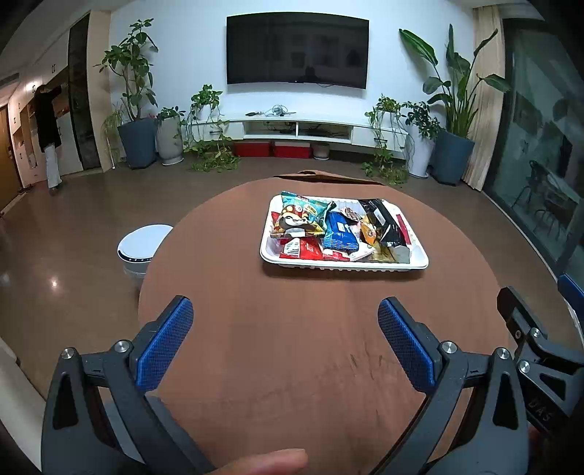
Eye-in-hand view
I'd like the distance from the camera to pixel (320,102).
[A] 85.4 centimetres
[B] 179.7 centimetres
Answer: [B]
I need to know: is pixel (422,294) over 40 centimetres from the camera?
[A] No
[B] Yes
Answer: [A]
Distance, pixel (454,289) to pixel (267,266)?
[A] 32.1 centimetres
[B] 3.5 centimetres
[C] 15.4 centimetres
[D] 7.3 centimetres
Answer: [A]
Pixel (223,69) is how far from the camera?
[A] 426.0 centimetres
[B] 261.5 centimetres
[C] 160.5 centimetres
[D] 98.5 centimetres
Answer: [C]
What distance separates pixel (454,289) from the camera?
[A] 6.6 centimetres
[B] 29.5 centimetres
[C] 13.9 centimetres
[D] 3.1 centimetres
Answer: [B]
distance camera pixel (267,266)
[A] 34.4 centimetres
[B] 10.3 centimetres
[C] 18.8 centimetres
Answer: [A]
